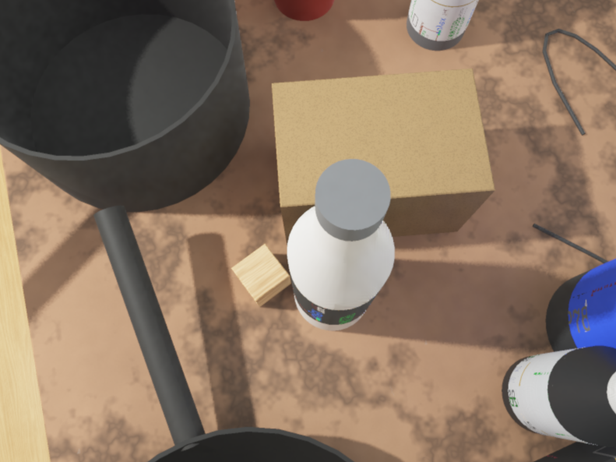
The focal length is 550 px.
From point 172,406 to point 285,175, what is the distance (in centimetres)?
17.2

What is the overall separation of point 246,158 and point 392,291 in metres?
0.167

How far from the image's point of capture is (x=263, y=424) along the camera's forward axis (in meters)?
0.415

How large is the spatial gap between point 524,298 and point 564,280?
1.43 inches

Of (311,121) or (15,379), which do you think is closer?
(311,121)

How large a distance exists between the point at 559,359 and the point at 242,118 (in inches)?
11.56

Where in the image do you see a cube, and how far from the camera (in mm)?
[262, 275], 414 mm

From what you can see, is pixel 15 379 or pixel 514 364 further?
pixel 15 379

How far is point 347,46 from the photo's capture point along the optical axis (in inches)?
19.86

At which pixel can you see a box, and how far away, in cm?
(391, 135), 37.1 cm

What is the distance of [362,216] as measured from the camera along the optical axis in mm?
217

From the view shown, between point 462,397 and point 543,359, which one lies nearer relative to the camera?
point 543,359

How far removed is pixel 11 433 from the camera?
1.149 metres

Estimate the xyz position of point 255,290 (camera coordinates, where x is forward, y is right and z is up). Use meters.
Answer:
(0.411, -0.039, -0.044)

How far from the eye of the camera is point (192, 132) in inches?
14.88

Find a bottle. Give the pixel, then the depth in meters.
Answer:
[342, 245], 0.242 meters

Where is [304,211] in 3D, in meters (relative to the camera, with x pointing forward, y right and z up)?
(0.371, -0.003, 0.013)

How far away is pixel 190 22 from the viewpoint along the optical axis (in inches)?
19.98

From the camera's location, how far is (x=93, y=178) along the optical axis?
0.383m

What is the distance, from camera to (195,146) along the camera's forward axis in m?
0.396
